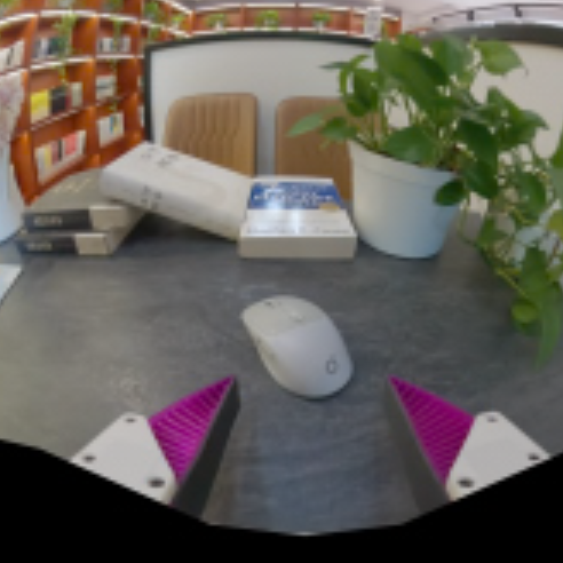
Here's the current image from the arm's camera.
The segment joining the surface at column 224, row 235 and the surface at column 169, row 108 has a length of 1018 millimetres.
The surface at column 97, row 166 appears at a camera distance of 2025 millimetres.
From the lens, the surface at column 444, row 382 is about 221 millimetres away.
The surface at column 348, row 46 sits 981 millimetres from the camera.
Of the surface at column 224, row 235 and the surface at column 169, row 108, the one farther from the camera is the surface at column 169, row 108.
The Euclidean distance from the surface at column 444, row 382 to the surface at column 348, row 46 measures 1350 millimetres.
